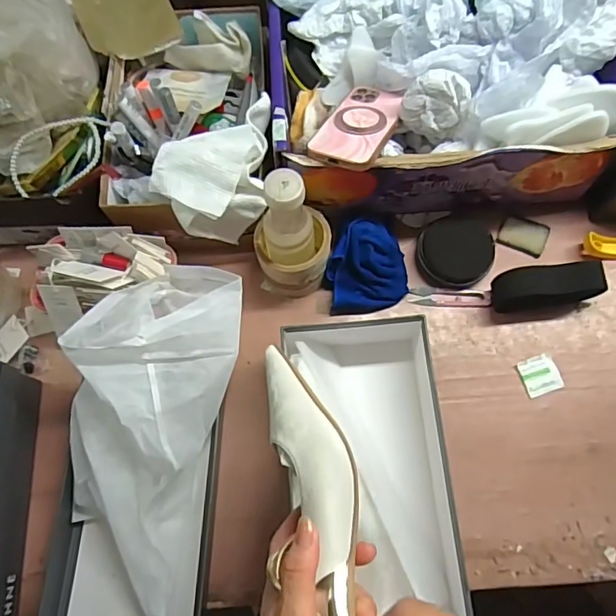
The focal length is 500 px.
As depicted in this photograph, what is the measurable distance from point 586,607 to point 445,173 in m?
1.050

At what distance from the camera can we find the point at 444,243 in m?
0.632

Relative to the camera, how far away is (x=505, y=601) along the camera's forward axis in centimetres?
108.6

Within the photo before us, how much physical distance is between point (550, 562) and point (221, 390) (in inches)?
15.53

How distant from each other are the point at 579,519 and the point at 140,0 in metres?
0.828

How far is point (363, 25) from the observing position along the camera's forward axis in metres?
0.589

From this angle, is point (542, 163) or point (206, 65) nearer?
point (542, 163)

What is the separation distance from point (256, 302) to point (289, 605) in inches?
15.90

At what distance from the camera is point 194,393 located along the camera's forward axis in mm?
520

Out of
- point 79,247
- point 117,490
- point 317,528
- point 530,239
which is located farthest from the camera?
point 530,239

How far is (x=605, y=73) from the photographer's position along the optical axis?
572 millimetres

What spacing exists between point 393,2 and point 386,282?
326mm

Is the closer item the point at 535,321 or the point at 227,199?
the point at 227,199

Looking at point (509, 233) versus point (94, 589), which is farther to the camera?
point (509, 233)

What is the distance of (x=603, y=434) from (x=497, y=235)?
0.269 meters

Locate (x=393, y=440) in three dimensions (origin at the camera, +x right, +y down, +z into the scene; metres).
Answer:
(0.098, 0.152, 0.576)

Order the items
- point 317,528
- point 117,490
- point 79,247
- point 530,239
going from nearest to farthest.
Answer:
point 317,528 → point 117,490 → point 79,247 → point 530,239

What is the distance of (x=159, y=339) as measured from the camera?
509 millimetres

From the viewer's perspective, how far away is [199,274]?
575mm

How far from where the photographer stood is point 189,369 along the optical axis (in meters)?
0.519

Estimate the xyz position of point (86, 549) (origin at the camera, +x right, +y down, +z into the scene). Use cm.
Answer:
(-24.3, 26.6, 55.4)

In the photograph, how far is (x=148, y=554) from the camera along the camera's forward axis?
0.517 meters

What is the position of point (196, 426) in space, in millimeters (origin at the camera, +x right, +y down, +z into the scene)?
(-118, 125, 533)
